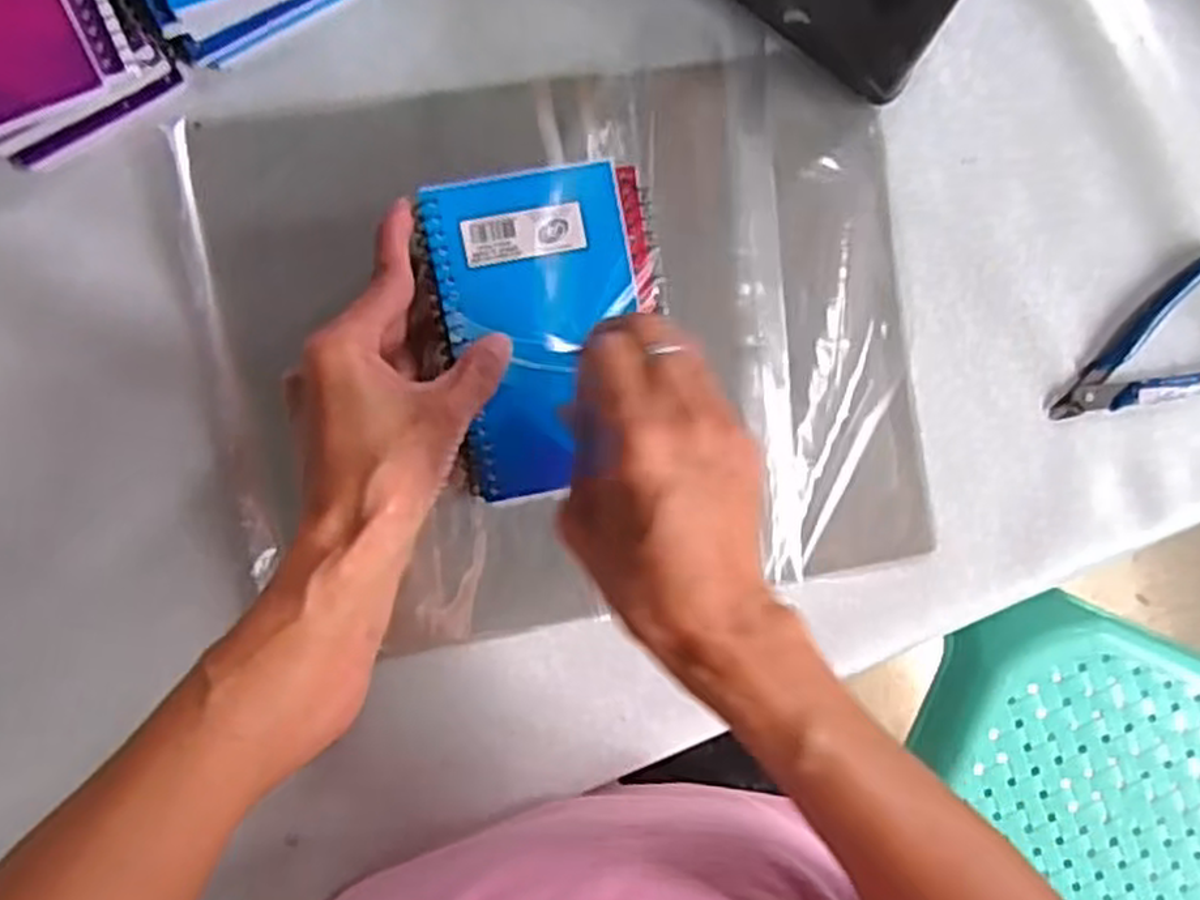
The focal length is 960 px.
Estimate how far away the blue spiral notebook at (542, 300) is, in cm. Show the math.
Edges: (533, 169), (533, 499)
Physical span ≈ 14.0 cm
Span in the image = 499 - 169 = 330 px
Distance from the camera = focal length · physical span / span in the image = 960 · 14.0 / 330 = 40.7 cm
